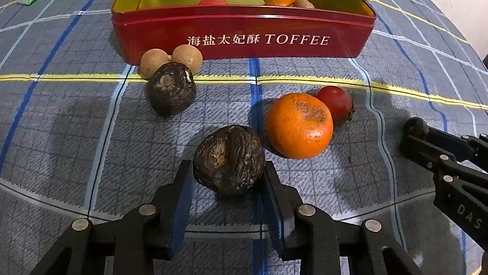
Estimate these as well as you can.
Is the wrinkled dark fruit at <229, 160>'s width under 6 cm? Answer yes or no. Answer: yes
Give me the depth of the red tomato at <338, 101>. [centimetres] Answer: approximately 14.0 cm
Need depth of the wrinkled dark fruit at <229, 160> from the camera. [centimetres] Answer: approximately 11.0 cm
